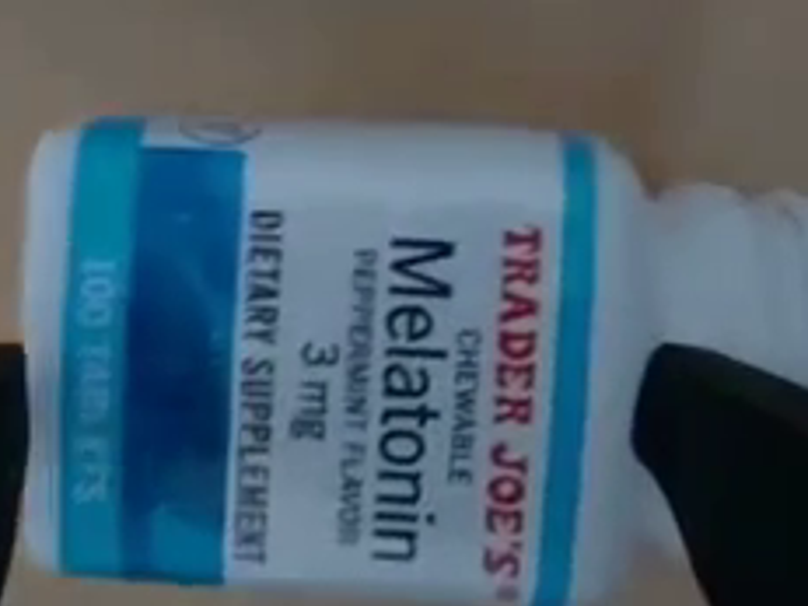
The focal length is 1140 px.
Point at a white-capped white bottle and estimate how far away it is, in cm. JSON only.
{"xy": [355, 310], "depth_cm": 10.6}
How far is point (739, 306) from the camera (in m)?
0.109
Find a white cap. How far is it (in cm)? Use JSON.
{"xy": [757, 264], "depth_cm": 11.0}
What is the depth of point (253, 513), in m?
0.109
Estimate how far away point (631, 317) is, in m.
0.106
